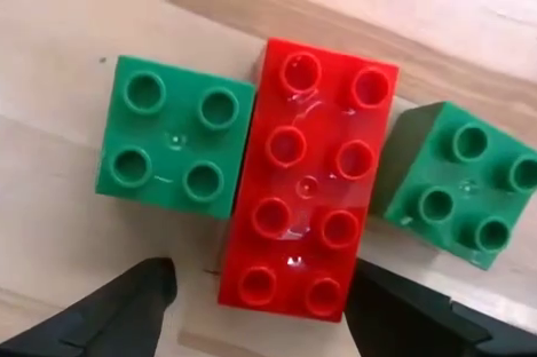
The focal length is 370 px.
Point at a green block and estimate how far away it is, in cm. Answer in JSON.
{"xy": [459, 175], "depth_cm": 9.0}
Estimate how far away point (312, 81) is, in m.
0.08
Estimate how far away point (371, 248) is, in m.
0.11
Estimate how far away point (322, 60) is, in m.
0.08
